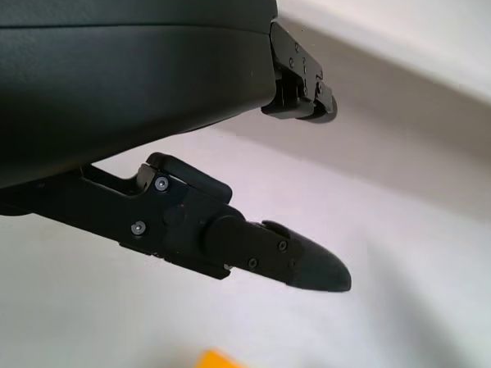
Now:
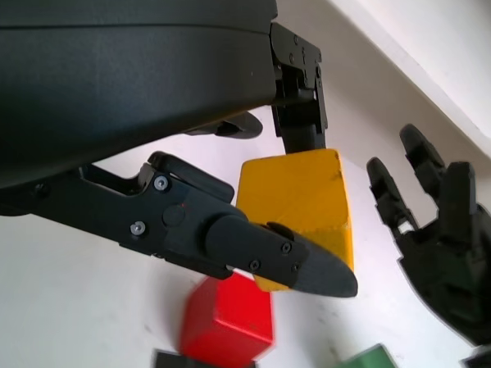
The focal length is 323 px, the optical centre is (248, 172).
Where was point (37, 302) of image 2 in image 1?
out of view
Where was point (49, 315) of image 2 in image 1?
out of view
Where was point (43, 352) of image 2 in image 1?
out of view
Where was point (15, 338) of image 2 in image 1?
out of view
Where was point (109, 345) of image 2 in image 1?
out of view
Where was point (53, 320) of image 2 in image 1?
out of view
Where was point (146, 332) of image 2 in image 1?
out of view
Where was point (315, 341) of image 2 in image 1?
out of view
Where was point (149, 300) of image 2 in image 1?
out of view
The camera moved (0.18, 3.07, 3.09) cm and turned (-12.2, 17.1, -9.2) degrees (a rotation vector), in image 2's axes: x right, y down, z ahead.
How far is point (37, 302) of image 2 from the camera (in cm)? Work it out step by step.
Match in image 1: out of view, so can't triangulate
Depth by eye ≈ 17.6 cm
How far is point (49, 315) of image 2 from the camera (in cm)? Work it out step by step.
Match in image 1: out of view, so can't triangulate
Depth by eye ≈ 17.5 cm
